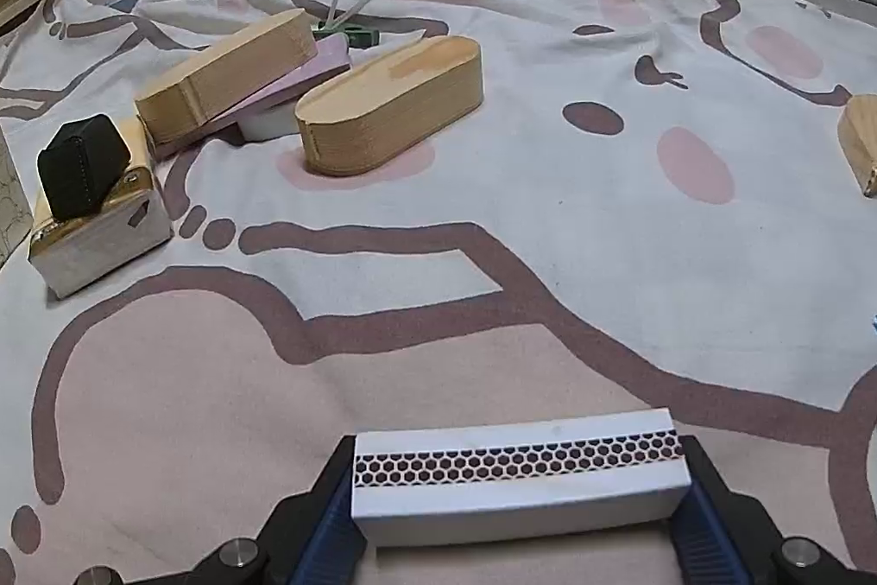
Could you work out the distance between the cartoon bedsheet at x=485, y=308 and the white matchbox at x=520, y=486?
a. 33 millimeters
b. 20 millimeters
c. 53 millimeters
c
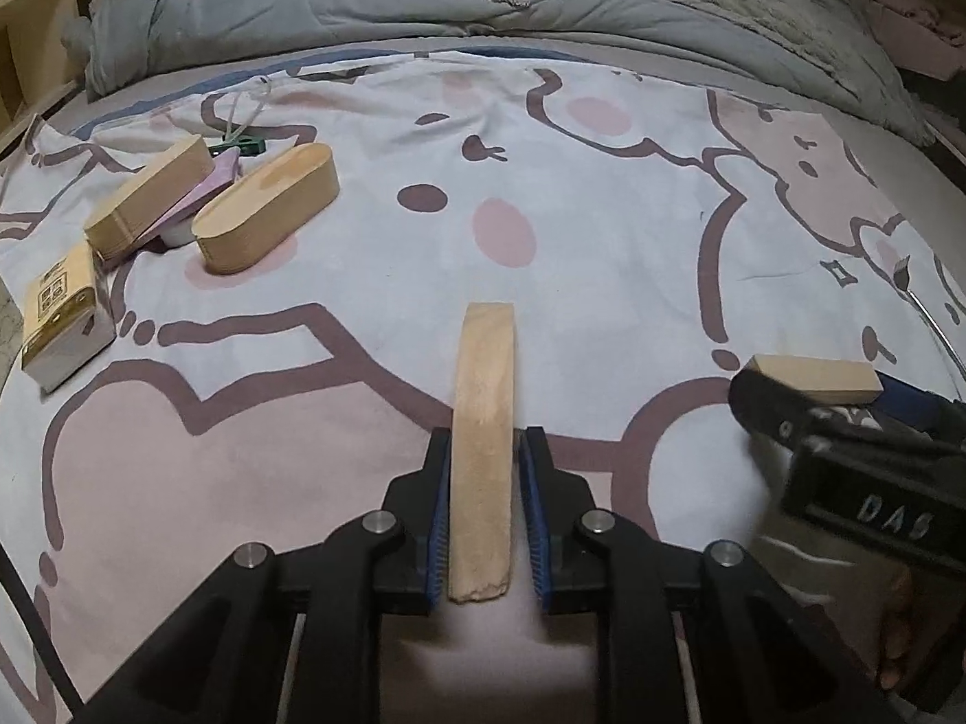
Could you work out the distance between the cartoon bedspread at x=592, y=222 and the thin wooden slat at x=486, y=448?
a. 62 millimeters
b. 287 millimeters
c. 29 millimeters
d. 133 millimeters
d
